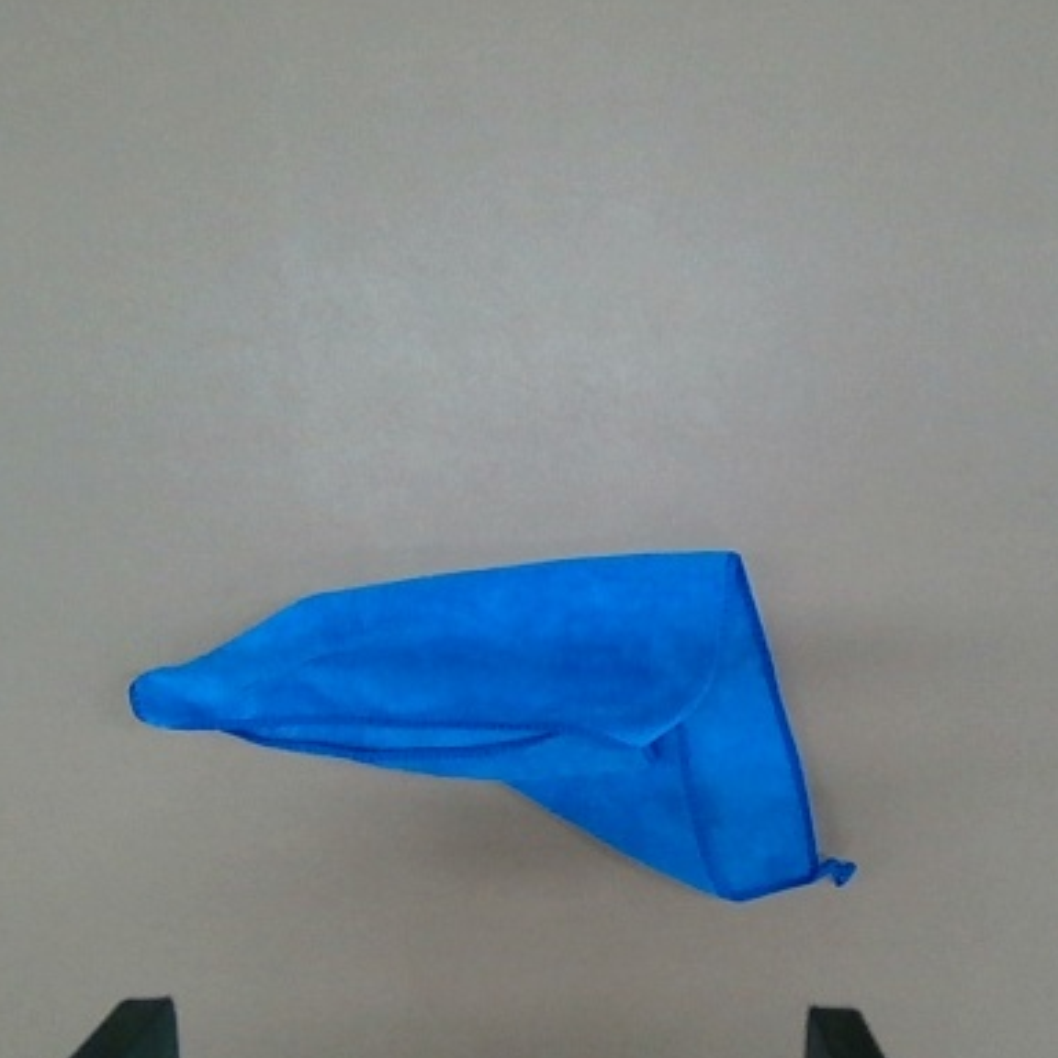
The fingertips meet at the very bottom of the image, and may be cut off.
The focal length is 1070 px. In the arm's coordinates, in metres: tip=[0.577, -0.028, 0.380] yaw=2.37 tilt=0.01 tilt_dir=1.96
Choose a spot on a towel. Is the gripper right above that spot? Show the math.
Towel: at (538, 720)
Where the gripper would land: (534, 669)
Offset right in the image ≈ 0.002 m
Offset up in the image ≈ -0.025 m
Image right, in the arm's axes = (cos(yaw), sin(yaw)) = (cos(2.37), sin(2.37)) = (-0.717, 0.697)
Image up, in the arm's axes = (-sin(yaw), cos(yaw)) = (-0.697, -0.717)
Move = offset right × image right + offset up × image up = 0.002 × (-0.717, 0.697) + (-0.025) × (-0.697, -0.717) = (0.016, 0.019) m
New position = tip + move = (0.577, -0.028) + (0.016, 0.019) = (0.593, -0.009) m
Length of the move = √(0.016² + 0.019²) = 0.025 m
Lined up (within 0.02 m)? 0.025 ≥ 0.02, so no
